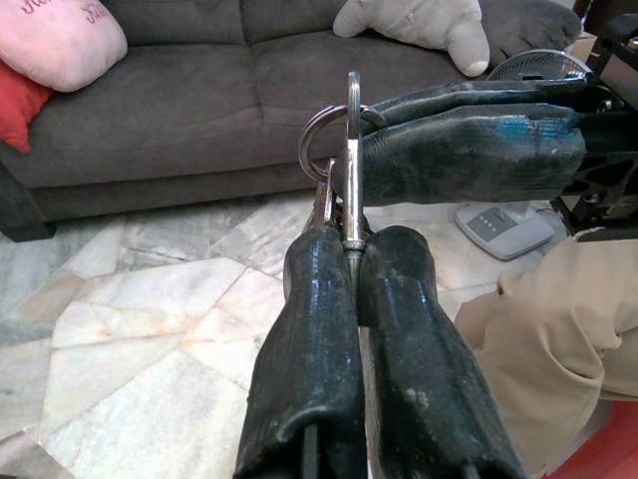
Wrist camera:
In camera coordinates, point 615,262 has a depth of 45 centimetres.
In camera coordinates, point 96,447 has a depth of 87 centimetres.
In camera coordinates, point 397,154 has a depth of 12 centimetres.
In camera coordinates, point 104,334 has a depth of 106 centimetres.
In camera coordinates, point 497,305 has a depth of 47 centimetres.
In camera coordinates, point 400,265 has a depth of 8 centimetres.
